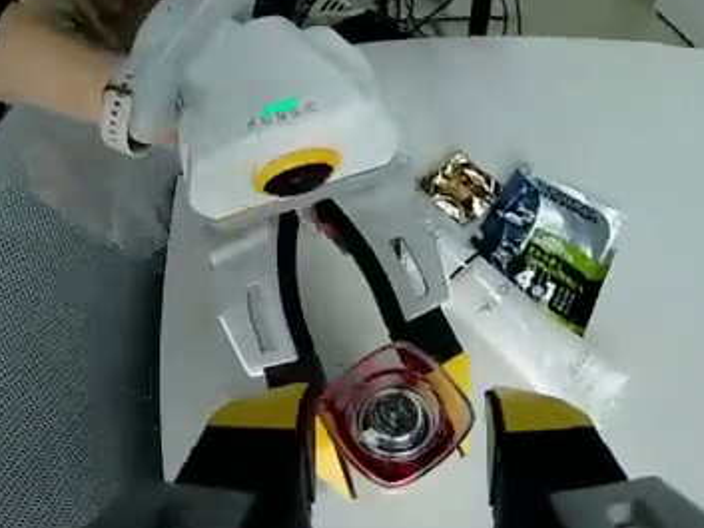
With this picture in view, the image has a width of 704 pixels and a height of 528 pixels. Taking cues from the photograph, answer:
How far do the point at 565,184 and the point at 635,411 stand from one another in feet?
0.714

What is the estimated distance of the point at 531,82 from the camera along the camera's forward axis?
1.413 feet

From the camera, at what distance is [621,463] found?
0.746ft

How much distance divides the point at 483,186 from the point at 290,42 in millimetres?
281

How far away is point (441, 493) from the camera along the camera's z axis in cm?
23.7

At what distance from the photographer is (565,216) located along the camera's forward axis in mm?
330

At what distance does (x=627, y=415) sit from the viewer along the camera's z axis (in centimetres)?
24.3

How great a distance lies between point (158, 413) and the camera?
0.979 feet

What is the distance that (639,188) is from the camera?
1.126 feet

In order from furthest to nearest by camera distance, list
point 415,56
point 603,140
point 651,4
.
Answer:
point 651,4, point 415,56, point 603,140

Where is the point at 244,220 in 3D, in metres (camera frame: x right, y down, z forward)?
(-0.042, -0.016, 0.158)

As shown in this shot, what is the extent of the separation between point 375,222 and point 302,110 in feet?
0.237

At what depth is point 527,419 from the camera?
0.089 m

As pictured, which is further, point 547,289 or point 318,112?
point 547,289

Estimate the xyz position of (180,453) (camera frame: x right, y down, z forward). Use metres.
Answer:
(-0.123, 0.136, 0.260)

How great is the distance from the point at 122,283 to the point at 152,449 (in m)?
0.135

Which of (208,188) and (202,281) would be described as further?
(202,281)

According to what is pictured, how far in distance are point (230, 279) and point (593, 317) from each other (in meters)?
0.265

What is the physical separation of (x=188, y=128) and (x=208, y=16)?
0.035 meters

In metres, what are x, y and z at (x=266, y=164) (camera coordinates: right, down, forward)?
(-0.024, -0.027, 0.114)

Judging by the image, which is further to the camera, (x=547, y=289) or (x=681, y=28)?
(x=681, y=28)

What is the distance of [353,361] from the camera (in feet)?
0.946

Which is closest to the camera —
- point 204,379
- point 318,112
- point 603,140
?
point 318,112
